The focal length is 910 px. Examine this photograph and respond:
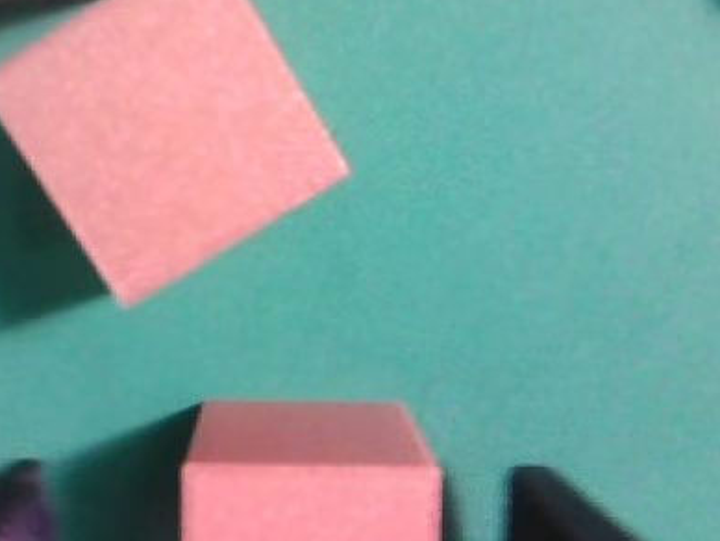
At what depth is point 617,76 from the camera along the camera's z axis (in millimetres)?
132

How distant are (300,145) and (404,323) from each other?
0.04 m

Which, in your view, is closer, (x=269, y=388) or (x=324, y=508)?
(x=324, y=508)

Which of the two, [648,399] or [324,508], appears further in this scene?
[648,399]

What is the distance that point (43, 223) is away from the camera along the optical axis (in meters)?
0.13

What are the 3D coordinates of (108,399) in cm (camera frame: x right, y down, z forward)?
(-3.7, 1.9, 13.2)

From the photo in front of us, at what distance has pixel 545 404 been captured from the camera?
13.8cm

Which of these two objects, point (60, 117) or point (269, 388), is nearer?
point (60, 117)

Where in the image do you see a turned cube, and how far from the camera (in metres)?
[163, 121], 0.097 metres

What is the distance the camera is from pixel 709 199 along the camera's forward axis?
135mm

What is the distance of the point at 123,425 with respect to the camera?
13.2 cm

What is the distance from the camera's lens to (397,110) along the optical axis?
0.13 meters

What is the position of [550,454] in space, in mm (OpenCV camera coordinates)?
(28, 27, 139)

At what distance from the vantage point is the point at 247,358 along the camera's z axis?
133 millimetres

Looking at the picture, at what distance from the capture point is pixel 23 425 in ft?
0.43

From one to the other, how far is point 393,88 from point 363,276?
0.090 feet

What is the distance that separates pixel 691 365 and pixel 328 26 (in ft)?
0.24

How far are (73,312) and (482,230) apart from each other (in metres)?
0.06
